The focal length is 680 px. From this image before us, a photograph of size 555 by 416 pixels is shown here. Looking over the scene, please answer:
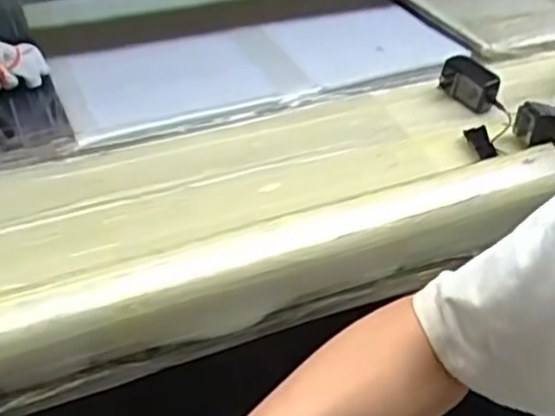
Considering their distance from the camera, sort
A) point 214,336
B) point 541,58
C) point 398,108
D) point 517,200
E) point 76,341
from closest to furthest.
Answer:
point 76,341 < point 214,336 < point 517,200 < point 398,108 < point 541,58

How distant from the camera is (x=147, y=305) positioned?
0.503 m

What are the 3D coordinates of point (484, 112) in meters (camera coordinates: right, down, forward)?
(0.232, -0.107, 0.754)

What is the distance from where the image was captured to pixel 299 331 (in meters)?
0.572

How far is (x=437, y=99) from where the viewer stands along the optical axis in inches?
30.51

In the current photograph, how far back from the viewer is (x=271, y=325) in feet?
1.831

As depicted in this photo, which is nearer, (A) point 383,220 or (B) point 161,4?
(A) point 383,220

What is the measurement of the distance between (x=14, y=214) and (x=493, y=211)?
434 millimetres

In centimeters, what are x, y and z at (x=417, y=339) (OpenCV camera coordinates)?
(8.7, 8.2, 41.5)

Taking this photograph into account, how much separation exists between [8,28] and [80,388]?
0.661 m

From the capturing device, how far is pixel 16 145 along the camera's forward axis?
2.267ft

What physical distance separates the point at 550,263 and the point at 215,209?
0.350 metres

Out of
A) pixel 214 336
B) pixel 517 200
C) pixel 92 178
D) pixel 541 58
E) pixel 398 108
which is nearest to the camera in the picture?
pixel 214 336

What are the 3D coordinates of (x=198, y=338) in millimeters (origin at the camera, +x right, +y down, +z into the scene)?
(-63, 104, 537)

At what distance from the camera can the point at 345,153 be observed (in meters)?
0.709

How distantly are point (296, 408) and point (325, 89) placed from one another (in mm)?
465

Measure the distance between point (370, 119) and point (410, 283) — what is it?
22.3cm

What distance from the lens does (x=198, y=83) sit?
0.799 metres

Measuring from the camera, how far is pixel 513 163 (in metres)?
0.624

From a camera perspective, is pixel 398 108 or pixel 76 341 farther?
pixel 398 108

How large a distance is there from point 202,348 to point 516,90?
51.9 centimetres

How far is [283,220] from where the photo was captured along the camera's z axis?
1.845 ft

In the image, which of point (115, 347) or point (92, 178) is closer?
point (115, 347)
